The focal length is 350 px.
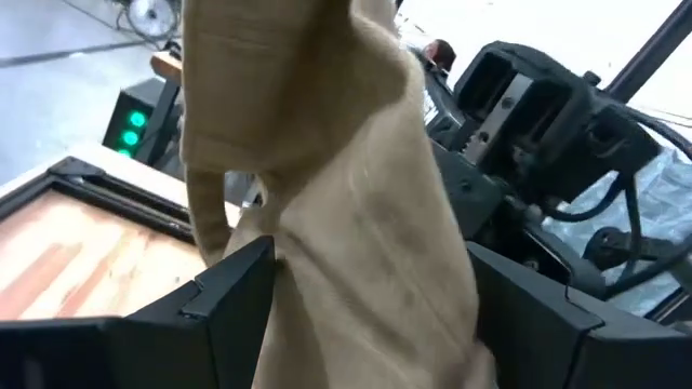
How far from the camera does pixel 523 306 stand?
7.5cm

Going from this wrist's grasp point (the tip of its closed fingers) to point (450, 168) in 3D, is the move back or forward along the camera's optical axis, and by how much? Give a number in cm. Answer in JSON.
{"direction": "forward", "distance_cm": 7.5}

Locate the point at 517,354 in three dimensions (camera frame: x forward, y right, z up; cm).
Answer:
(7.8, 3.8, -3.5)

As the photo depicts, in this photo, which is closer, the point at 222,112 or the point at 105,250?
the point at 222,112

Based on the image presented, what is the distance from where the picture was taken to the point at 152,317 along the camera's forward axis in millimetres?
59

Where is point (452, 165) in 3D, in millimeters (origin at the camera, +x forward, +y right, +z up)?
(184, 55, 17)

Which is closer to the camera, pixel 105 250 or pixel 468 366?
pixel 468 366

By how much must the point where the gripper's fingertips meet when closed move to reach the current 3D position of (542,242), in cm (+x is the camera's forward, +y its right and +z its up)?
(6.2, 8.5, -0.3)

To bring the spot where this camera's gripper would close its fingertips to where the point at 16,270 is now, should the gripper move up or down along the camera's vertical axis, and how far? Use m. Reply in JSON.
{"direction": "down", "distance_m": 0.070}

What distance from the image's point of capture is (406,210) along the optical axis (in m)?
0.077

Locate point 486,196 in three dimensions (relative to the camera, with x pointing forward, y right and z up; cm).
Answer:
(17.3, 6.8, 0.1)

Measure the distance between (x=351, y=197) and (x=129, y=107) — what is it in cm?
234.4

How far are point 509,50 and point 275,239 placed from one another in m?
0.153

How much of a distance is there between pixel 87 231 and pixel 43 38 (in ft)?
12.094

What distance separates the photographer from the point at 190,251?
0.613m

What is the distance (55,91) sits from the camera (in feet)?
8.186

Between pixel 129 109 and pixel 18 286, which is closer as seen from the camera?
pixel 18 286

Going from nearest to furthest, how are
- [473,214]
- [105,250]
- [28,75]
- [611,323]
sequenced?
[611,323] < [473,214] < [105,250] < [28,75]

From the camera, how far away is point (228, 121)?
11.1 centimetres

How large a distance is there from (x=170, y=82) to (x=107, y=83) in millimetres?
1791

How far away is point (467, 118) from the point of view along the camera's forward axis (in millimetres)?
200

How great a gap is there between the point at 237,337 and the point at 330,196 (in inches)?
1.56

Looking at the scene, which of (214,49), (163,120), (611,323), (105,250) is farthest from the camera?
(163,120)

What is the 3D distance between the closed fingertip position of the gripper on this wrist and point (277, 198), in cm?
3.9

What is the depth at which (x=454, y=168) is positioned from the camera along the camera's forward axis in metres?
0.183

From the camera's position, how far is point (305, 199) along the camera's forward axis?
0.336 ft
